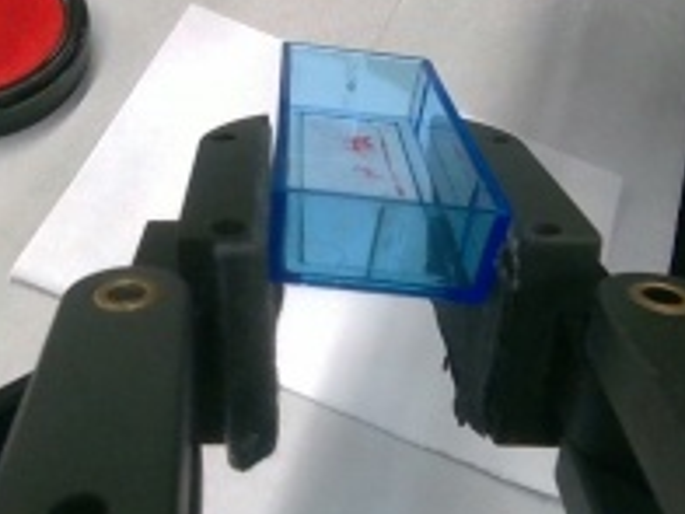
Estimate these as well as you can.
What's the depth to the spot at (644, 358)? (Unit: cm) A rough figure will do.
7 cm.

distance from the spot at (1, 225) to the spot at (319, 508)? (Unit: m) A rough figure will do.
0.11 m.

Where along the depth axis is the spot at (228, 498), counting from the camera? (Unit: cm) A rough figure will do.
17 cm.

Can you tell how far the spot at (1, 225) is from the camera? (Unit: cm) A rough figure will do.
19 cm.

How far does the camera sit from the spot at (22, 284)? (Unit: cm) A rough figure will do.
18 cm.

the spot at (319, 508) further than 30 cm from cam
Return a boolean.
False

